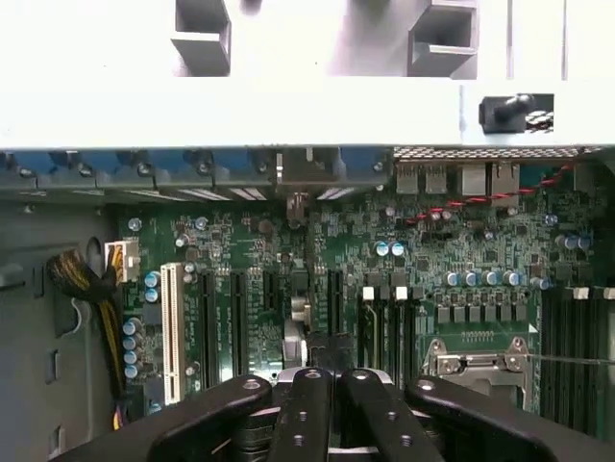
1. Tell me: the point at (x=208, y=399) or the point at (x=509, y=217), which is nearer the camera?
point at (x=208, y=399)
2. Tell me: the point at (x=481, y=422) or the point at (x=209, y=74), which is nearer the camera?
point at (x=481, y=422)
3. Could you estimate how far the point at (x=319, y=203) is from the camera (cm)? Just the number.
24
